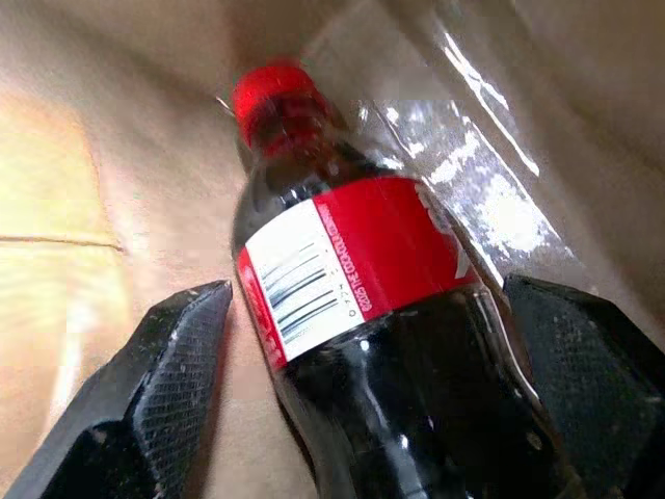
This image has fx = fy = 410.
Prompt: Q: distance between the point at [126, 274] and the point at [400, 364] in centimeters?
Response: 6.9 cm

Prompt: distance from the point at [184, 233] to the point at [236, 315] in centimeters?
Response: 2.9 cm

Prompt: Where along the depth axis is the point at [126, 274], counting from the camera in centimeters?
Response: 10.1 cm

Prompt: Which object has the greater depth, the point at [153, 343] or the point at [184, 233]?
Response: the point at [184, 233]

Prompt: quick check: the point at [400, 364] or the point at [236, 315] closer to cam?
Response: the point at [400, 364]

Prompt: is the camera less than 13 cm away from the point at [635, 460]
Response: yes

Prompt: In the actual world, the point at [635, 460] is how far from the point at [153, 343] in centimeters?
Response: 8.0 cm

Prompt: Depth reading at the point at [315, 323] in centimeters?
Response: 8.4 cm

